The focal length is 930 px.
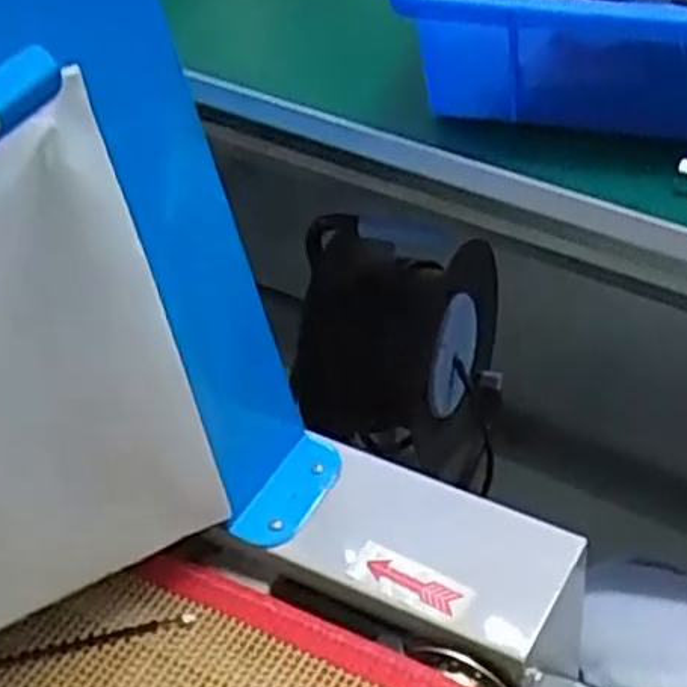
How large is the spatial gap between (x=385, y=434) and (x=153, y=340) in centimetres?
83.0

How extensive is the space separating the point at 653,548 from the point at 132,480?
98.5cm

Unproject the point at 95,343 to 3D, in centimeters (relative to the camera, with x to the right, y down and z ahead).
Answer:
(-10.5, 0.3, 43.6)

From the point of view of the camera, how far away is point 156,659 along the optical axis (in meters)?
0.505

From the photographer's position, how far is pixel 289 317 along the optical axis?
1733 millimetres

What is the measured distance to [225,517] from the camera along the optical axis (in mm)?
527

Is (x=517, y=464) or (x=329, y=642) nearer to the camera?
(x=329, y=642)

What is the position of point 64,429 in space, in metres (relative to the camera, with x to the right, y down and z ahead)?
(-0.126, 0.043, 0.458)

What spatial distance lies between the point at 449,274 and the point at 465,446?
0.233 m

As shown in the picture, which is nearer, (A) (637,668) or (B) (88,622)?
(B) (88,622)

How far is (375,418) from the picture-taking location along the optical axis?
1.267 m

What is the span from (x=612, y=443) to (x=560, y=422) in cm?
8.3

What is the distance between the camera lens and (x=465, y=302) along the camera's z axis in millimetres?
1187

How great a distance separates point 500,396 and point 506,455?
83mm

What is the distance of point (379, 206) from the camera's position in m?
1.579

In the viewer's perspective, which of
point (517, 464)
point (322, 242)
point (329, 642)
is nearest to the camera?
point (329, 642)

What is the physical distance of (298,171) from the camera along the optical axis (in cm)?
170.2

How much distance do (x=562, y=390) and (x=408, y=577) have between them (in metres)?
0.856

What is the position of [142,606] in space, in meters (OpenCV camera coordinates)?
(-0.111, 0.148, 0.528)

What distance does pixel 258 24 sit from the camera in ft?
3.834

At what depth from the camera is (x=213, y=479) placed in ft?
1.692

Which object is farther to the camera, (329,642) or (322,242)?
(322,242)

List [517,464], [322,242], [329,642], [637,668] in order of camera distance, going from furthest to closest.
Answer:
[517,464] → [322,242] → [637,668] → [329,642]
